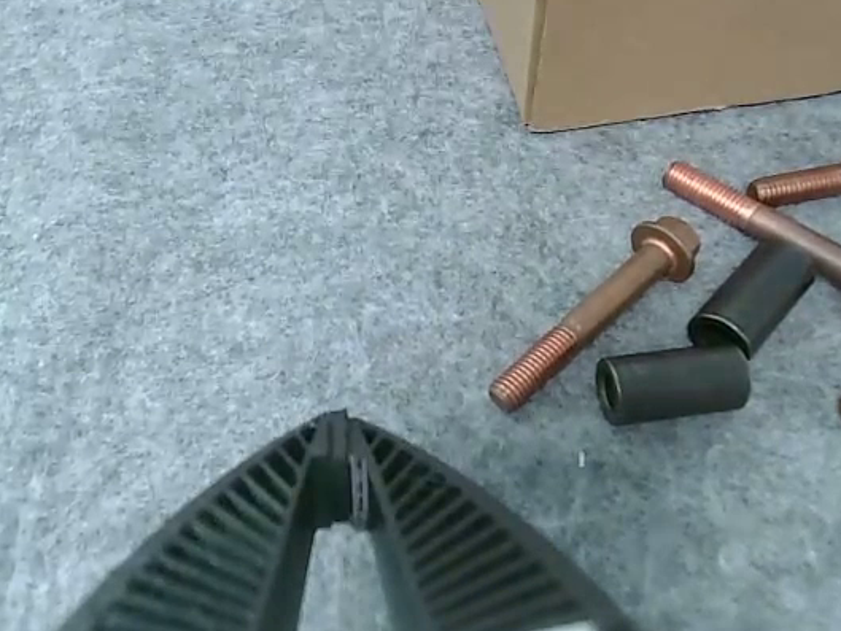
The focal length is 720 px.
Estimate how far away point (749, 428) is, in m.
0.188
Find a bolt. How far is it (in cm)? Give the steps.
Pixel: (601, 317)
Edge pixels: (503, 410), (688, 225)
Span in the image = √((688 − 503)² + (410 − 225)²) = 262 px
True span ≈ 7.5 cm
Distance = focal length × true span ÷ span in the image = 720 × 7.5 ÷ 262 = 20.6 cm
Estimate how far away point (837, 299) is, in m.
0.206
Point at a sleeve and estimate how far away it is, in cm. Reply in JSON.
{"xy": [674, 387], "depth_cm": 17.8}
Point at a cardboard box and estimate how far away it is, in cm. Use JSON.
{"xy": [713, 23], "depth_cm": 21.4}
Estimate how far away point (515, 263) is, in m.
0.218
